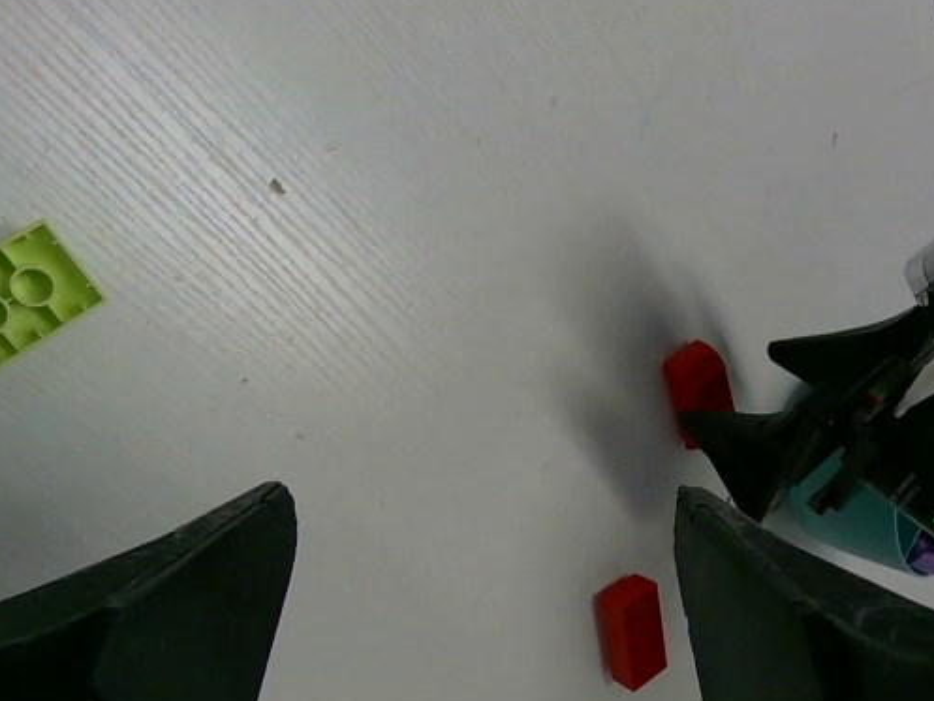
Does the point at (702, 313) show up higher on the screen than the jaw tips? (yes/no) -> Yes
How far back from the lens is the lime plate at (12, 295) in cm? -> 23.4
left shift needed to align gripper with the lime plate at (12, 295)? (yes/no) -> Yes
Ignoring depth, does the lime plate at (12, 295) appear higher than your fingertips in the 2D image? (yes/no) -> Yes
